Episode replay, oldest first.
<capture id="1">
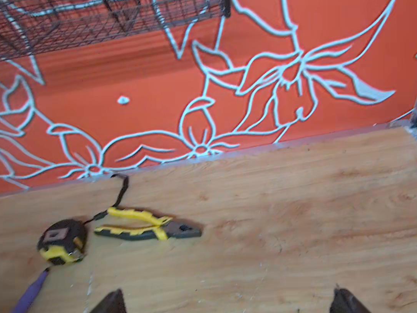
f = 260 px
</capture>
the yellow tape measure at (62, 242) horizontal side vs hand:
left
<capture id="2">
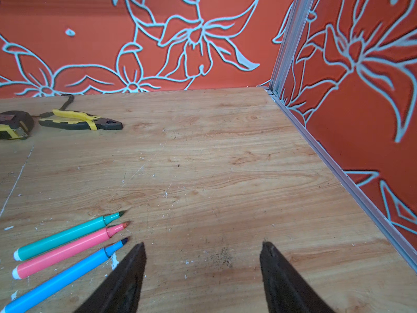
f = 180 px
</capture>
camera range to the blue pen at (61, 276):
19.5 cm
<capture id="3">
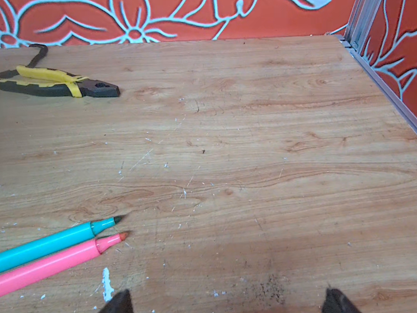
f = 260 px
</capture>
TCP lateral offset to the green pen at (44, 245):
left 16.0 cm
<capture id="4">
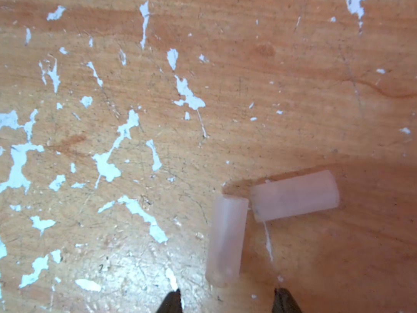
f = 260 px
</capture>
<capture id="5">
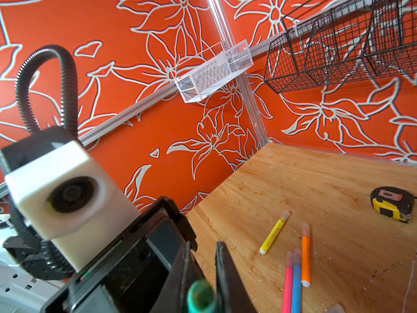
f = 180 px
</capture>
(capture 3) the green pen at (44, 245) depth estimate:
22.7 cm
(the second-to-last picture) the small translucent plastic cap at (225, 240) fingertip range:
3.2 cm
